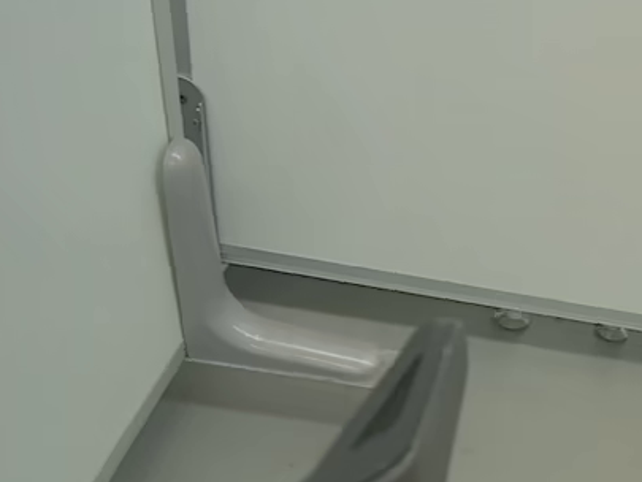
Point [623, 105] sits 59.5 cm from the camera.
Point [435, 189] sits 68.6 cm from the camera.
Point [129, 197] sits 54.5 cm from the camera.
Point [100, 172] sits 50.9 cm from the camera.
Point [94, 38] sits 47.7 cm from the camera.
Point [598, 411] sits 70.4 cm from the camera.
